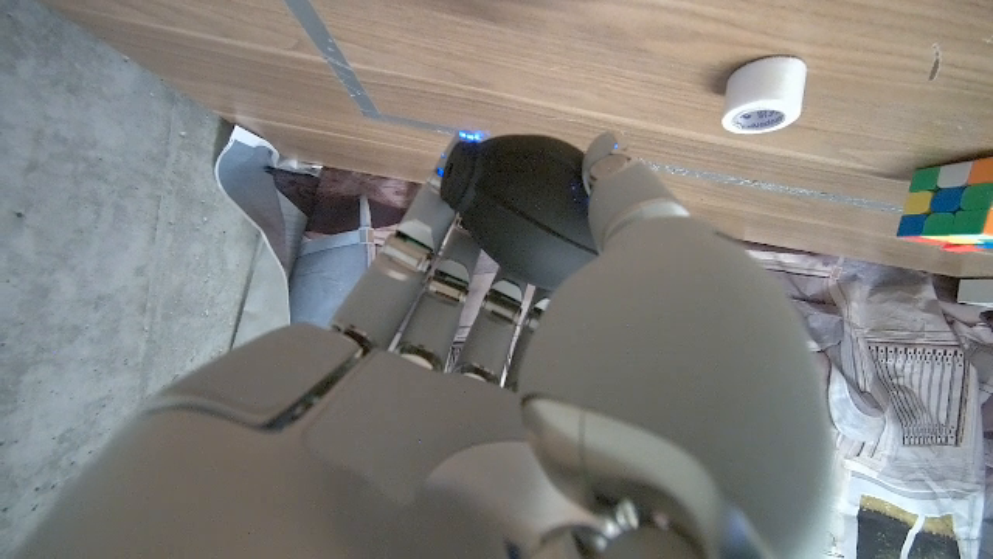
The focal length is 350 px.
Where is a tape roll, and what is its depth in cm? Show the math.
Pixel: (764, 98)
Edges: (764, 58), (764, 132)
Size in the image = 132 - 58 = 74 px
Real size: about 4.3 cm
Distance from the camera = focal length * real size / size in the image = 350 * 4.3 / 74 = 20.3 cm
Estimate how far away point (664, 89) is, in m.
0.245
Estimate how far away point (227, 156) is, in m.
0.472
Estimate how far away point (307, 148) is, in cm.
51.8
